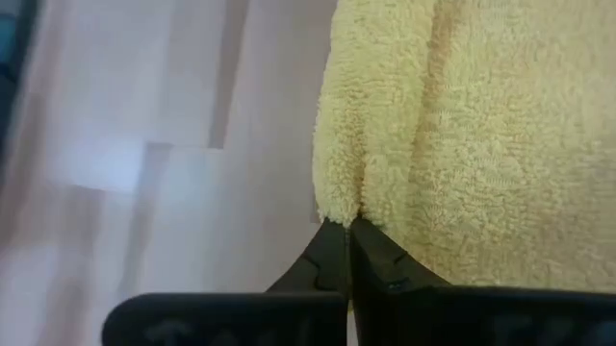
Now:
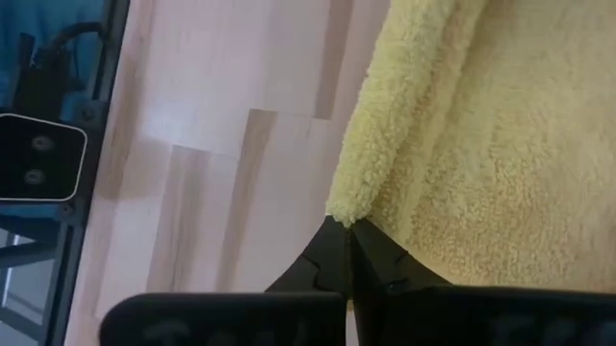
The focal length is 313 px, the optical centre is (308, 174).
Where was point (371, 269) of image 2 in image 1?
on the gripper
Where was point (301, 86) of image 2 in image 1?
[170, 134]
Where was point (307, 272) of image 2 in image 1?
on the gripper
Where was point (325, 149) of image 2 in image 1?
[193, 197]
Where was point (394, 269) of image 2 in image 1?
on the gripper
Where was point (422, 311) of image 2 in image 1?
on the gripper
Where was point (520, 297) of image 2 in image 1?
on the gripper
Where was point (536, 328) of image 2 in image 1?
on the gripper
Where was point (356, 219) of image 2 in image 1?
on the gripper
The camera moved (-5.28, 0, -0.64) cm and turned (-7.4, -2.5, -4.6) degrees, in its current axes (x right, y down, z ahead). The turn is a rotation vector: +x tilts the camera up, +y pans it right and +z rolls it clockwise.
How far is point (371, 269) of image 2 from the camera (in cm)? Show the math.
Same point in image 1: it moves with the camera, so can't triangulate
Depth by eye ≈ 7.0 cm
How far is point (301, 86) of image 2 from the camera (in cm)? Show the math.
Same point in image 1: (170, 134)
Lens distortion: small
Without the rotation = (170, 134) rotated by (7.4, 2.5, 4.6) degrees = (188, 83)
Shift in x = 188 - 301 = -113 px
Pixels from centre = 188 - 308 = -120 px
Depth = (focal length × move right - pixels from centre × move ahead) / shift = (313 × (-5.28) - (-120) × (-0.64)) / (-113) = (-1652.64 - 76.8) / (-113) = -1729.44 / (-113) = 15.3 cm
